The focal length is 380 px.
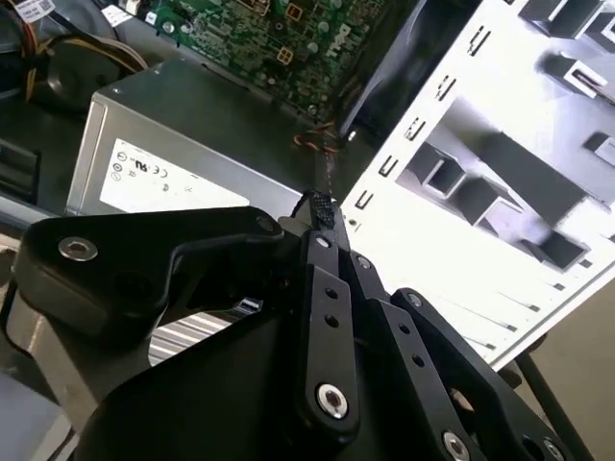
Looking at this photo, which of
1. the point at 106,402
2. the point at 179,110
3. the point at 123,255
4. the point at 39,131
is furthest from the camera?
the point at 39,131

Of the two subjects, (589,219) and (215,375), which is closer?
(215,375)

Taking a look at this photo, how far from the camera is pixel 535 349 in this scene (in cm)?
163.8

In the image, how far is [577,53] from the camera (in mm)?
312

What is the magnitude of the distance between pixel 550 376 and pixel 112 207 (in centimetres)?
212.8

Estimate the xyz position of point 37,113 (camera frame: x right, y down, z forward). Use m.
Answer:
(-0.226, -0.098, 0.316)

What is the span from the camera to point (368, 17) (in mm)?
297

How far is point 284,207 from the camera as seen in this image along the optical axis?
22.3 cm

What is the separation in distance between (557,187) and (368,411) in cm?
25.7

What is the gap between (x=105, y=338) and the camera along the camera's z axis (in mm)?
65

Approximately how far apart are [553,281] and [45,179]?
0.523 m

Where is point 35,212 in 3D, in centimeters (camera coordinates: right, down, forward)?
(-15.6, -1.0, 21.6)

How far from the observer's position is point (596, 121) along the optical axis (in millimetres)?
343

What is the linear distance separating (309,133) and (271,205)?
0.101 metres

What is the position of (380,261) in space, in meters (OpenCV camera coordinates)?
(0.084, 0.037, 0.435)

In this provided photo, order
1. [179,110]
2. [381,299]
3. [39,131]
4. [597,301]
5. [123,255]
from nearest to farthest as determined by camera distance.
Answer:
[123,255], [381,299], [179,110], [39,131], [597,301]

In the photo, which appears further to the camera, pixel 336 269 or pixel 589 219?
pixel 589 219

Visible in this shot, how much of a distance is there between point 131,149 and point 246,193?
6.6 centimetres

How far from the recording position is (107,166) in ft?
0.692

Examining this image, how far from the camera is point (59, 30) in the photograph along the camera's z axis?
305 millimetres

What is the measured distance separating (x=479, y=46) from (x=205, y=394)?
174mm

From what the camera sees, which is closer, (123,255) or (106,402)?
(106,402)

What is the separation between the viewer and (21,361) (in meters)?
0.075
